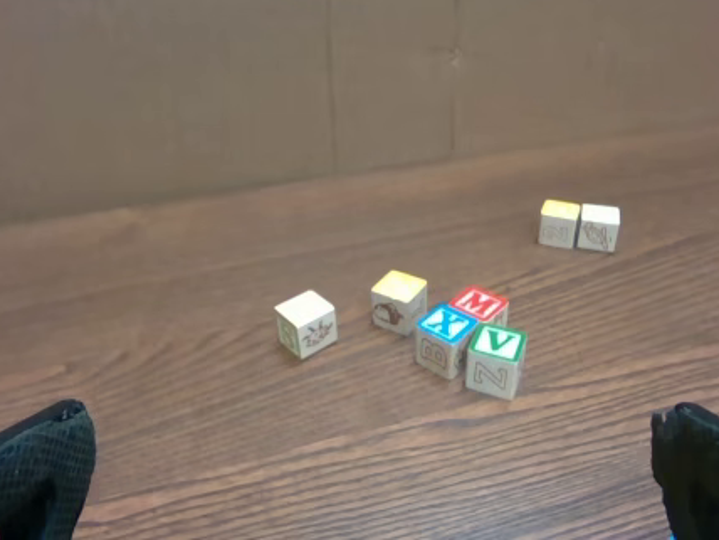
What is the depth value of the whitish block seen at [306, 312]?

14.2 inches

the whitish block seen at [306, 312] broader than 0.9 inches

yes

